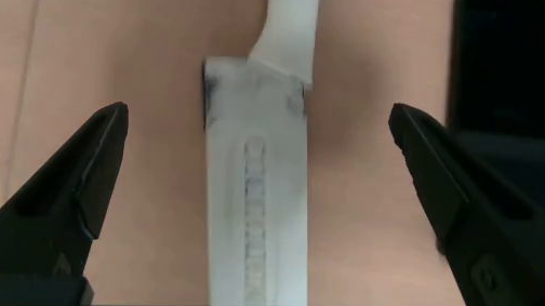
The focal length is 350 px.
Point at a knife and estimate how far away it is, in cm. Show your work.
Pixel: (256, 218)
Opposite edges: (203, 112), (306, 119)
Span in the image = √((306 - 203)² + (119 - 112)²) = 103 px
Actual span ≈ 4.6 cm
Distance = focal length × actual span / span in the image = 350 × 4.6 / 103 = 15.6 cm
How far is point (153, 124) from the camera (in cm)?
16.9
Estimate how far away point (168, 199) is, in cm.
16.4
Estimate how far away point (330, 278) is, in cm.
16.0
